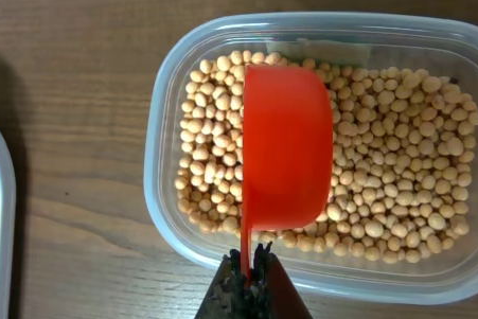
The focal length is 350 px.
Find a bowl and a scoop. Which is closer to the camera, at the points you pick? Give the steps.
Bowl: pixel (369, 40), depth ≈ 15.0 cm
Scoop: pixel (287, 127), depth ≈ 9.6 cm
Depths: 9.6 < 15.0
Closer: scoop
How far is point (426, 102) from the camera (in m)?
0.162
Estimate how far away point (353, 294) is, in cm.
14.1
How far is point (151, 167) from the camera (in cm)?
16.1
